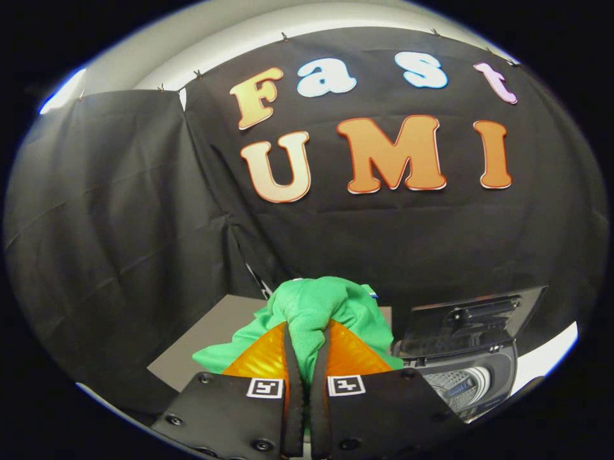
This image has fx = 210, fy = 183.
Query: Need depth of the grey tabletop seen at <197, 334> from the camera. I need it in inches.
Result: Looks like 14 inches.
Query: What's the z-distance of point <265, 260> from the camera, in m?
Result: That's 1.17 meters.
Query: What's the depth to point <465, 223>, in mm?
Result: 667 millimeters or so.
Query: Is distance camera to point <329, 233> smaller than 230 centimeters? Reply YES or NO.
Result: YES.
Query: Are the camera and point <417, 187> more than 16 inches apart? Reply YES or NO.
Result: YES.
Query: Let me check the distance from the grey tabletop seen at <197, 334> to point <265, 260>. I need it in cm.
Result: Close to 81 centimeters.
